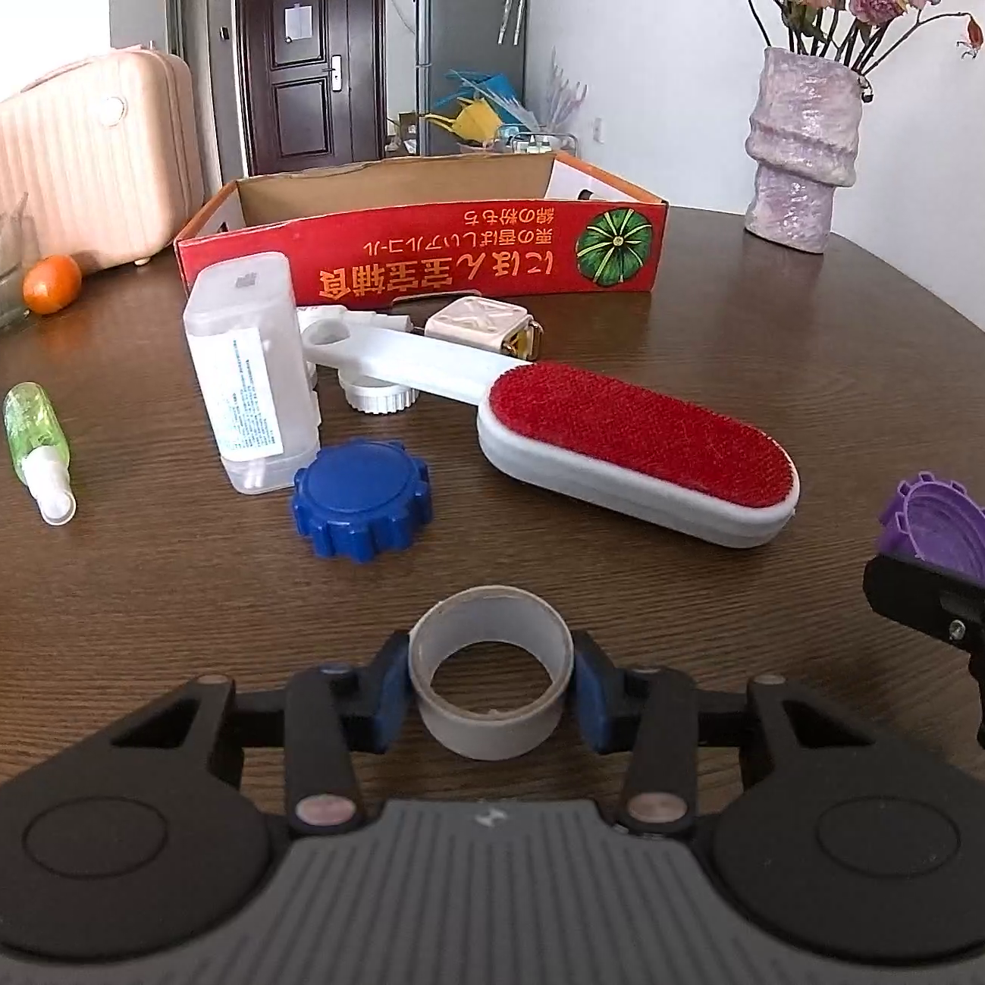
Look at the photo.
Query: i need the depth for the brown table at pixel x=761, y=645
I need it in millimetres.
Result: Measured from the camera, the brown table at pixel x=761, y=645 is 176 mm away.
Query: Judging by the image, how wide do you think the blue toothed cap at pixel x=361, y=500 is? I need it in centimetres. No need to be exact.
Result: To grasp the blue toothed cap at pixel x=361, y=500, the gripper must open about 5 cm.
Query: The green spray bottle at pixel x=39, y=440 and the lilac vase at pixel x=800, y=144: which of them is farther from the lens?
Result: Ranking the green spray bottle at pixel x=39, y=440 and the lilac vase at pixel x=800, y=144 by depth, the farther comes out as the lilac vase.
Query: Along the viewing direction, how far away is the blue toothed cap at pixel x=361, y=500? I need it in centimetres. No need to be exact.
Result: Relative to the camera, the blue toothed cap at pixel x=361, y=500 sits at a depth of 20 cm.
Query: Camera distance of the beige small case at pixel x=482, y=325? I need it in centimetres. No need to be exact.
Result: Measured from the camera, the beige small case at pixel x=482, y=325 is 27 cm away.
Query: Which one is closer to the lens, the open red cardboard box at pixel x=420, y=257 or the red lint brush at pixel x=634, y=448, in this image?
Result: The nearer to the camera, of the open red cardboard box at pixel x=420, y=257 and the red lint brush at pixel x=634, y=448, is the red lint brush.
